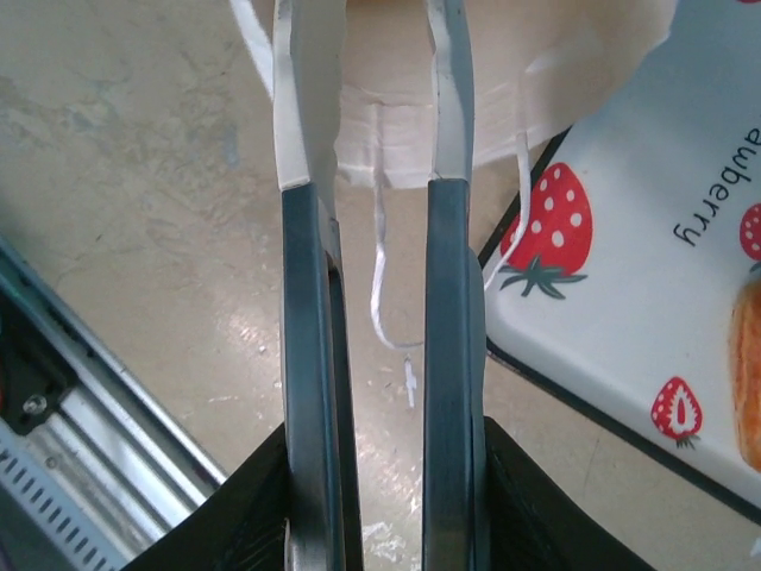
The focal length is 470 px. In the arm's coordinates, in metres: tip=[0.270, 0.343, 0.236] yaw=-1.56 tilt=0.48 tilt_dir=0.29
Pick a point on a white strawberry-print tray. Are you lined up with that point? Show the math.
White strawberry-print tray: pixel (609, 303)
Going straight down, the gripper lands at: (435, 322)
Gap right in the picture ~ 0.111 m
Gap up in the picture ~ 0.014 m
Picture right, in the arm's axes = (cos(yaw), sin(yaw)) = (cos(-1.56), sin(-1.56)) = (0.011, -1.000)
Picture up, in the arm's axes = (-sin(yaw), cos(yaw)) = (1.000, 0.011)
Move = gap right * picture right + gap up * picture up = 0.111 * (0.011, -1.000) + 0.014 * (1.000, 0.011) = (0.015, -0.111) m
Target = tip + move = (0.270, 0.343) + (0.015, -0.111) = (0.285, 0.232) m
Length of the move = sqrt(0.015**2 + (-0.111)**2) = 0.112 m
Lined up (within 0.02 m)? 0.112 >= 0.02, so no
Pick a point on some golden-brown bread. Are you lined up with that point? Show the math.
Golden-brown bread: pixel (746, 315)
Going straight down, the gripper lands at: (435, 322)
Gap right in the picture ~ 0.189 m
Gap up in the picture ~ 0.007 m
Picture right, in the arm's axes = (cos(yaw), sin(yaw)) = (cos(-1.56), sin(-1.56)) = (0.011, -1.000)
Picture up, in the arm's axes = (-sin(yaw), cos(yaw)) = (1.000, 0.011)
Move = gap right * picture right + gap up * picture up = 0.189 * (0.011, -1.000) + 0.007 * (1.000, 0.011) = (0.009, -0.189) m
Target = tip + move = (0.270, 0.343) + (0.009, -0.189) = (0.279, 0.154) m
Length of the move = sqrt(0.009**2 + (-0.189)**2) = 0.189 m
Lined up (within 0.02 m)? 0.189 >= 0.02, so no
